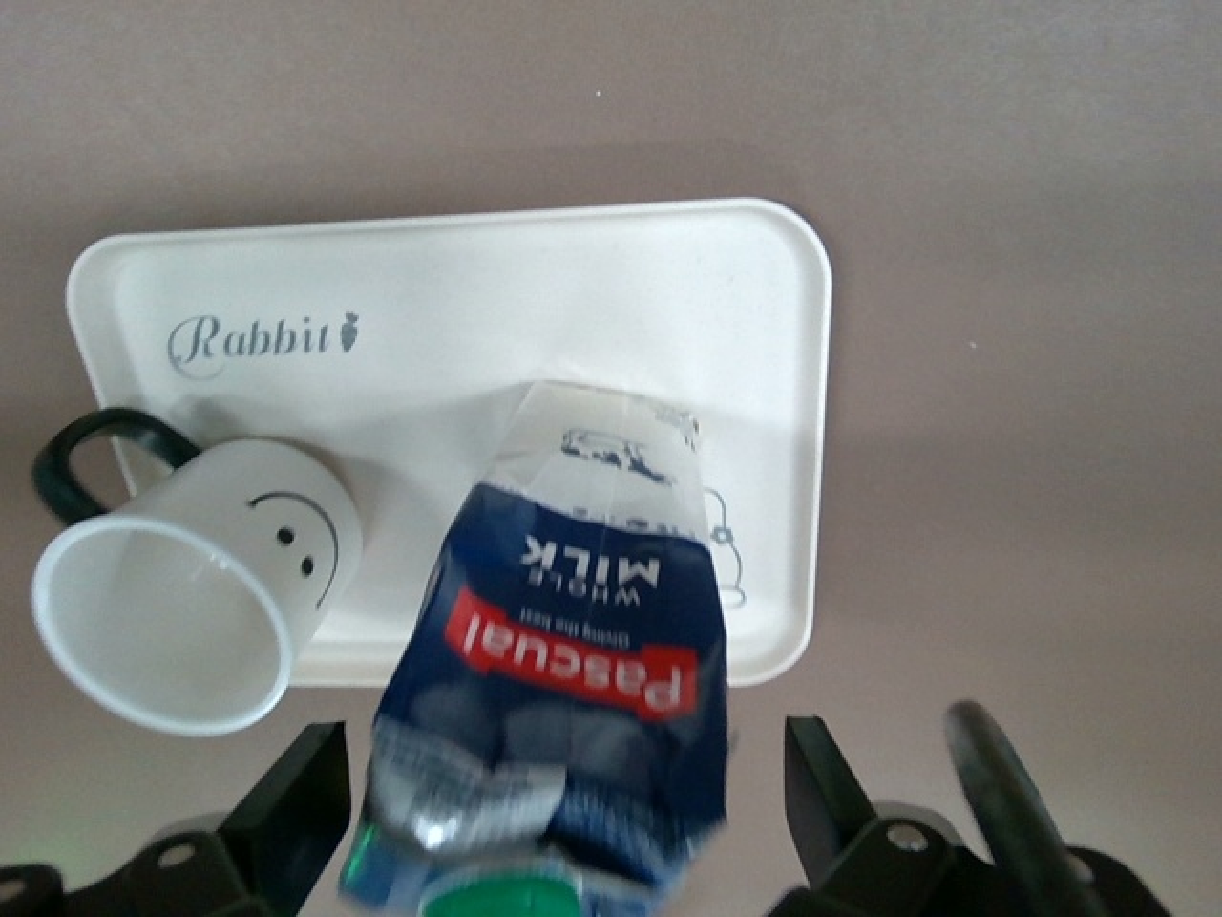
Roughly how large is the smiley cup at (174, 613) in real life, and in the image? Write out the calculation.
Physical span ≈ 10.9 cm
Endpoints: (150, 726), (211, 448)
Apparent span = √((211 - 150)² + (726 - 448)²) = 285 px
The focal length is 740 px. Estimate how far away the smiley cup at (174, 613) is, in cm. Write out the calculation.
Depth = focal length · physical span / apparent span = 740 · 10.9 / 285 = 28.3 cm
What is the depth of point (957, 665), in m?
0.358
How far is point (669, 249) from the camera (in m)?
0.281
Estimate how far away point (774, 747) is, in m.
0.385
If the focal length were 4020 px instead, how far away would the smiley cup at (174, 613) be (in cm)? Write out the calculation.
Depth = focal length · physical span / apparent span = 4020 · 10.9 / 285 = 153.7 cm
